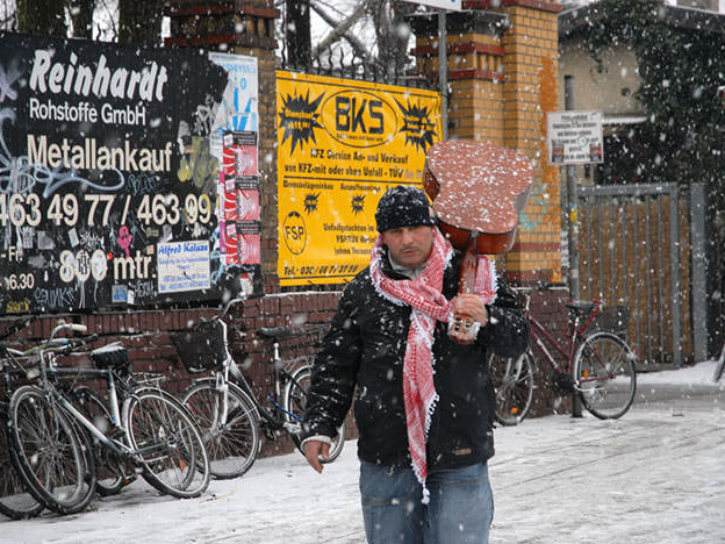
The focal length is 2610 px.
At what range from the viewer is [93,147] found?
1957 cm

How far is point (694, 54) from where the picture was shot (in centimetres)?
4720

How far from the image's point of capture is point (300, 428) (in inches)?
798

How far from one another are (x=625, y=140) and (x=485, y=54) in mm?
24671

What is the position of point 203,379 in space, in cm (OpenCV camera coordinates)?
(-118, 80, 1946)

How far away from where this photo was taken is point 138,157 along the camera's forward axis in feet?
66.6

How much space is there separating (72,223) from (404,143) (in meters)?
7.09

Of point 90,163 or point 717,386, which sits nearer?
point 90,163

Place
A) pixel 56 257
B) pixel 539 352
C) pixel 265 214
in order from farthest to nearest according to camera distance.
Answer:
1. pixel 539 352
2. pixel 265 214
3. pixel 56 257

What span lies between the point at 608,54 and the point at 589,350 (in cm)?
2651

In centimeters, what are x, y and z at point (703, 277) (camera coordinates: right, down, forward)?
(469, 7, 3591)

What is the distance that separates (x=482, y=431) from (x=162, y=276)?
11.5 m

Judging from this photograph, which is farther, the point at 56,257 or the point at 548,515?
the point at 56,257

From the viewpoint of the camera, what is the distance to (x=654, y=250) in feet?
119

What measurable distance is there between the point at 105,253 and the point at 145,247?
2.32 ft

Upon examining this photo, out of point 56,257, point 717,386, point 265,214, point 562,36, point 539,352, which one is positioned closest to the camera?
point 56,257

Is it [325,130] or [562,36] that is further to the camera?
[562,36]

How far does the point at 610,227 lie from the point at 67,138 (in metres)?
18.2

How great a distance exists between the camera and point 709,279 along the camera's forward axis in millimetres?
36408

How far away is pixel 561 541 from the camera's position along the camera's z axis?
569 inches

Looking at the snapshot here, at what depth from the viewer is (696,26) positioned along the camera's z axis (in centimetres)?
4698

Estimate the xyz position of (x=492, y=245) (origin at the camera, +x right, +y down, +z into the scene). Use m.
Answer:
(0.46, -0.09, 9.32)

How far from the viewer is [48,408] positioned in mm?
17034
